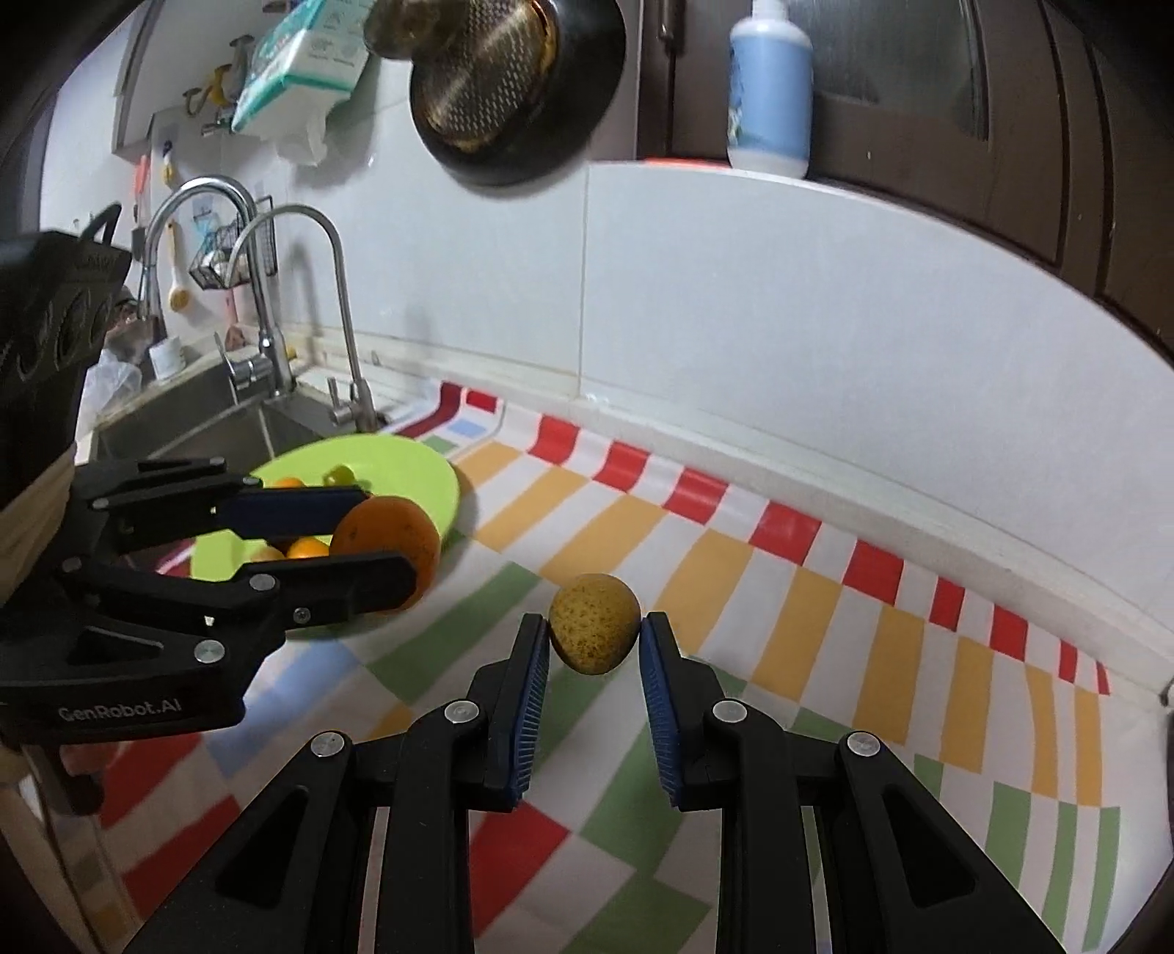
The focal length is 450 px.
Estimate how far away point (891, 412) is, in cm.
25.4
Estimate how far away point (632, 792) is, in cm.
17.0
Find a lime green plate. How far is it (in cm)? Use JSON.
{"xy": [389, 465], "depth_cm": 34.8}
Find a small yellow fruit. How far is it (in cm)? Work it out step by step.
Position in the image: (593, 617)
Edge pixels: (560, 656), (628, 588)
Span in pixels = √((628 − 560)² + (656 − 588)²) = 96 px
Actual span ≈ 2.5 cm
Depth = focal length × actual span / span in pixels = 450 × 2.5 / 96 = 11.7 cm
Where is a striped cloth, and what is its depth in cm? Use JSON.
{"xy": [813, 624], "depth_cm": 25.0}
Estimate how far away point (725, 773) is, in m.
0.066
